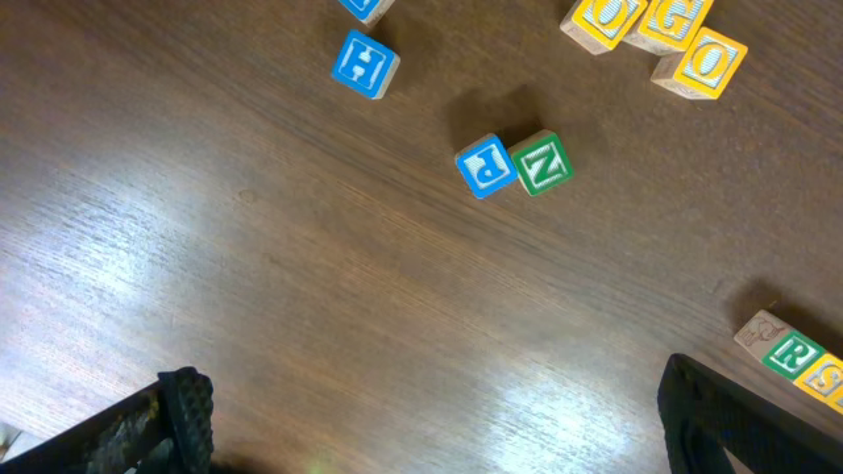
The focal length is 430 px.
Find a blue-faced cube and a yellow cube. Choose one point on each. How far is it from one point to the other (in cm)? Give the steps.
Blue-faced cube: at (366, 63), depth ≈ 25.4 cm
Yellow cube: at (692, 73), depth ≈ 24.2 cm
Offset across the image ≈ 18.8 cm
Depth offset = 25.4 − 24.2 = 1.2 cm
Total distance = √(offset across the image² + depth offset²) = √(18.8² + 1.2²) = 18.8 cm
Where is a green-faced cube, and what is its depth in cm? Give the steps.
Position in the image: (540, 158)
Edges: (529, 139), (553, 186)
Span in pixels = √((553 − 529)² + (186 − 139)²) = 53 px
True span ≈ 3.3 cm
Depth = focal length × true span ÷ span in pixels = 430 × 3.3 ÷ 53 = 26.8 cm
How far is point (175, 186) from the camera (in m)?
0.319
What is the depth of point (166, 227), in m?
0.330
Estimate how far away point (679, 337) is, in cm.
32.7
